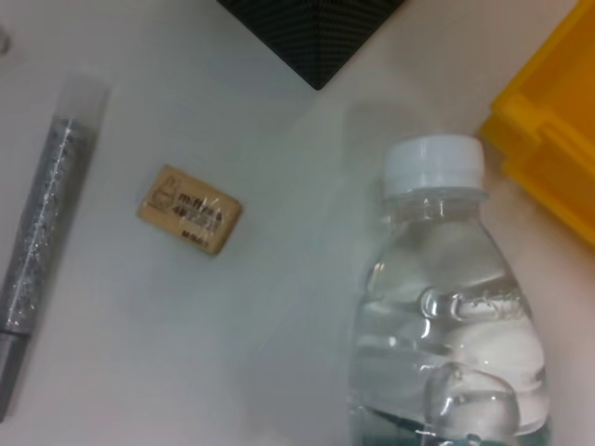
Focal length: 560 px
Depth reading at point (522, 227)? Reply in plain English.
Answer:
It's 20.7 cm away.
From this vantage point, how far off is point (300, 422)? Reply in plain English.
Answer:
Looks like 19.9 cm.
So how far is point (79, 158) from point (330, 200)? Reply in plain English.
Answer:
About 9.4 cm, straight-line.
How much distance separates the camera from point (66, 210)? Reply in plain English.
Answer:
Around 20.7 cm.
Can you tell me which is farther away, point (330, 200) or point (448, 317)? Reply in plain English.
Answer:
The farther one is point (330, 200).
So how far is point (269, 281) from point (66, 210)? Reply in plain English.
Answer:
About 7.8 cm apart.
